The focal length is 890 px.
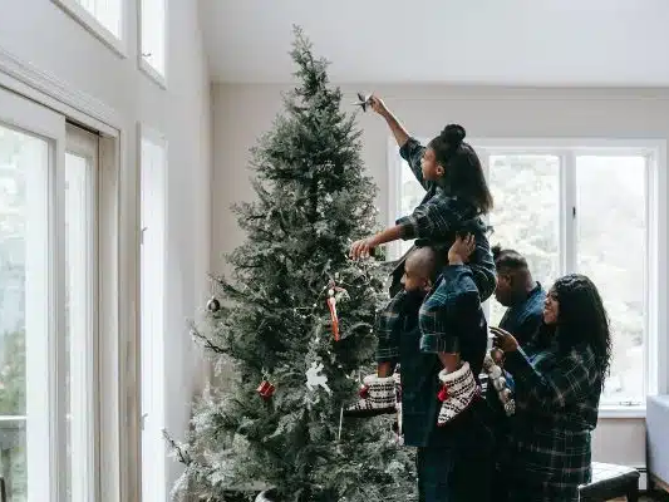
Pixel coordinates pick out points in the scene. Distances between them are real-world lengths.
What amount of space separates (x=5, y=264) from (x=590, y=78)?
12.5 feet

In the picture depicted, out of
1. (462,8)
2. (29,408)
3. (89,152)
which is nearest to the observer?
(29,408)

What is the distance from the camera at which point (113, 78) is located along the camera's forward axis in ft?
9.13

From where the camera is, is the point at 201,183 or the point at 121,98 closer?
the point at 121,98

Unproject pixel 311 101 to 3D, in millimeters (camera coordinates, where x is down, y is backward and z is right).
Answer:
(-521, -3083, -79)

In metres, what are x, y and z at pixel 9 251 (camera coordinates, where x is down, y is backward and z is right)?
(0.00, -2.07, -0.76)

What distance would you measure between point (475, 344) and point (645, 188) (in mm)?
3526

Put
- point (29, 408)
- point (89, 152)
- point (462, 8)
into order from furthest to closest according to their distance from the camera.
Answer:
point (462, 8) > point (89, 152) > point (29, 408)

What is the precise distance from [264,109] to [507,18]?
141 cm

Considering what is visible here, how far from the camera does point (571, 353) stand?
2.49 meters

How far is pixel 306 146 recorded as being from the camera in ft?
10.0

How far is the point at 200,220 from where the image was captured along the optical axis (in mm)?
4552

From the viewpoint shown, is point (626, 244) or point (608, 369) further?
point (626, 244)

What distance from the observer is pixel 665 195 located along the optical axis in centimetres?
510

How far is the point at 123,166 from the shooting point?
2870 mm

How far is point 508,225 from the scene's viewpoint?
5.20 meters

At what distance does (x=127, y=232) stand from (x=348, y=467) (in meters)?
1.06

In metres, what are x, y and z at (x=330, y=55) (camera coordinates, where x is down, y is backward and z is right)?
(-1.06, -4.83, -0.02)

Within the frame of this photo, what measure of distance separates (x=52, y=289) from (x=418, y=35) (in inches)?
115

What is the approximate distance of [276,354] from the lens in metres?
3.05

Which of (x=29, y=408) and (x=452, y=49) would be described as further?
(x=452, y=49)

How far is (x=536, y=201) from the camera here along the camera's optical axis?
521cm

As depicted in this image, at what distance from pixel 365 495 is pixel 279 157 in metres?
1.18
